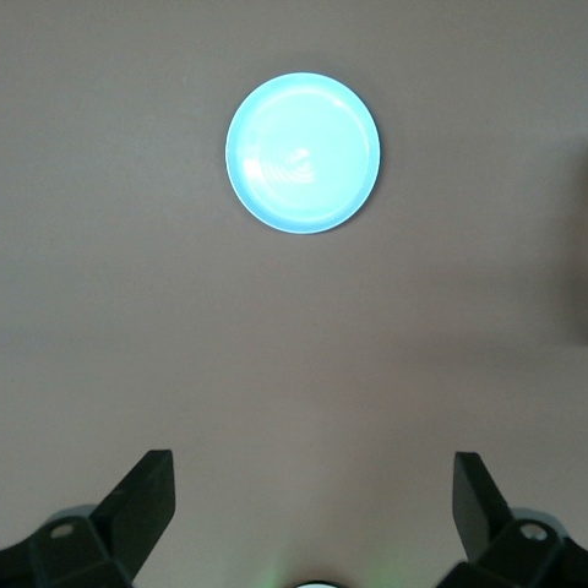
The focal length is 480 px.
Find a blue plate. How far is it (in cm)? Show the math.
Pixel: (303, 147)
Edge pixels: (302, 72), (302, 233)
Apparent size = 233 − 72 = 161 px
Physical size ≈ 18.6 cm
Distance from the camera = focal length × physical size / apparent size = 480 × 18.6 / 161 = 55.5 cm
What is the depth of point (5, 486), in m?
0.687
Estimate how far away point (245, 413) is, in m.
0.646
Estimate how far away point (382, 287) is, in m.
0.605
